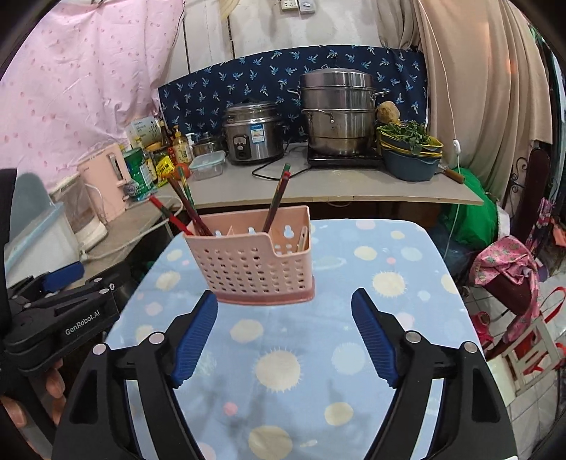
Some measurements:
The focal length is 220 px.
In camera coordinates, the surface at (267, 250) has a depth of 11.4 inches.
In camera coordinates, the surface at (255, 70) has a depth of 32.6 inches.
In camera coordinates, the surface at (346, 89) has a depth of 22.4 inches.
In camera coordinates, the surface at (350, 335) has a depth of 11.3 inches.
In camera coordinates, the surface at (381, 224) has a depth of 19.8 inches.
